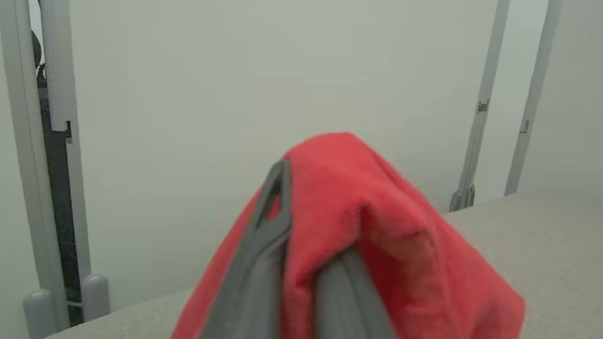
- Along the viewing direction, how far away is point [554, 251]? A rough figure will do.
- The depth is 540mm.
- Could you estimate how far point [599, 126] is from the camera? A rough figure will do.
- 902mm or so.
- Please estimate how far point [554, 251] lies from point [599, 126]. A rough figure will do.
- Around 565mm, point to point.
- What is the direct line distance between point [509, 131] and point [462, 42]? A rough figure will do.
- Close to 335mm.
- Tell me the distance from the camera to point [540, 94]. A rough figure will do.
- 1014mm from the camera.
- For point [52, 215] and point [509, 131], which is farther from the camera?
- point [509, 131]
- Range to point [462, 42]? A rough figure will do.
- That's 961mm.
- Let me know the depth of point [313, 75]. A rough figure will do.
- That's 733mm.
